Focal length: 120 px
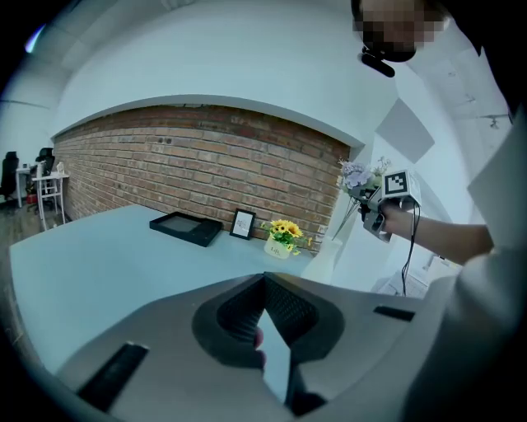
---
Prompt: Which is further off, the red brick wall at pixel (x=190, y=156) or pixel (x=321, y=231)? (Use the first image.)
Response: pixel (x=321, y=231)

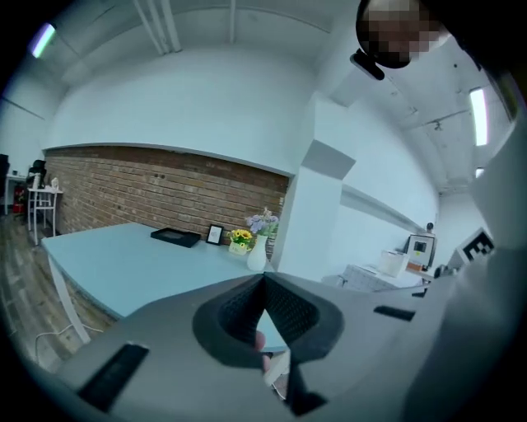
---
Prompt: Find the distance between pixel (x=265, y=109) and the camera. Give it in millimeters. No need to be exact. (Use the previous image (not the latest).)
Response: 502

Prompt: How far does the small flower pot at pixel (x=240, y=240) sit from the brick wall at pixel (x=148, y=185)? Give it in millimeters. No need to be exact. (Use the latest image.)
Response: 949

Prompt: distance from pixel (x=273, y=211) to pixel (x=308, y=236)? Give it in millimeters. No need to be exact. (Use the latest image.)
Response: 351

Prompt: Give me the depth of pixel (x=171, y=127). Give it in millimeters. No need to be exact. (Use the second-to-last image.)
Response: 574

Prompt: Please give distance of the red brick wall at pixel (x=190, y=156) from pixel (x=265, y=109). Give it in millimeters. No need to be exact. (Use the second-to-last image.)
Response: 477

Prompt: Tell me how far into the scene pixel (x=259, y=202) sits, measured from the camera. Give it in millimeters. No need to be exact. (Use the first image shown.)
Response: 684

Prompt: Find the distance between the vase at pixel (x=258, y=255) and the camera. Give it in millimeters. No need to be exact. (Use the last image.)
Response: 661

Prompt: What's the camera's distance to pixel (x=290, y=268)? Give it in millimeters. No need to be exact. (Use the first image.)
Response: 501

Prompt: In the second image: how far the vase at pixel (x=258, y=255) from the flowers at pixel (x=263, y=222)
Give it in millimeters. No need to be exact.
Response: 189

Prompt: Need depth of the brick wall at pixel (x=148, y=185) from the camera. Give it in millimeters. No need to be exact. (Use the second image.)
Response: 855

